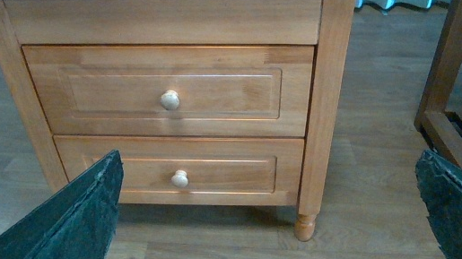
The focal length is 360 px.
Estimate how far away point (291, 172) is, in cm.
55.2
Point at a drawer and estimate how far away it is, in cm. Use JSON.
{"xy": [248, 91], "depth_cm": 47.3}
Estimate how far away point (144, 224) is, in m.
0.68
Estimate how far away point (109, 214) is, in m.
0.09
